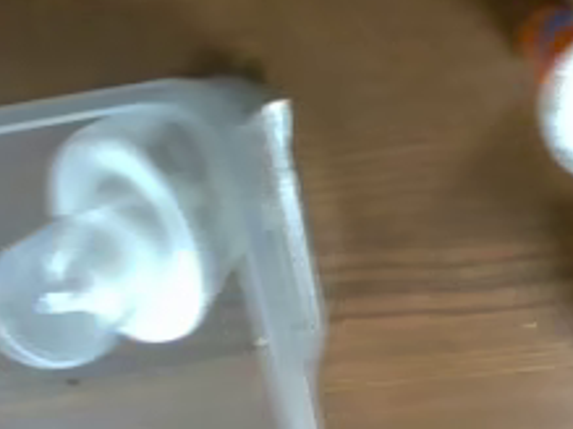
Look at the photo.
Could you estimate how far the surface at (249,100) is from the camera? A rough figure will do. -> 32 cm
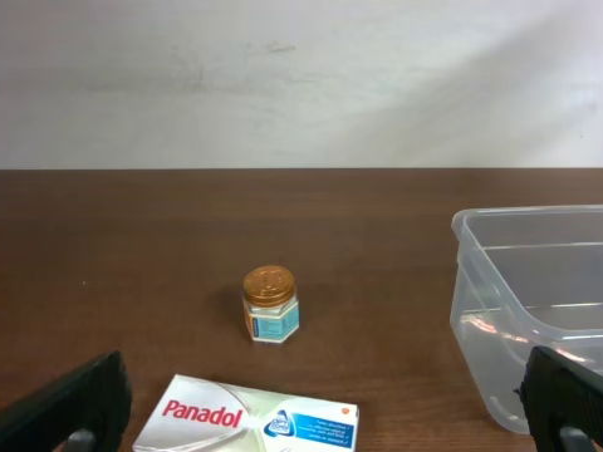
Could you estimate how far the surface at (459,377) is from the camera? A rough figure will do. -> 29 cm
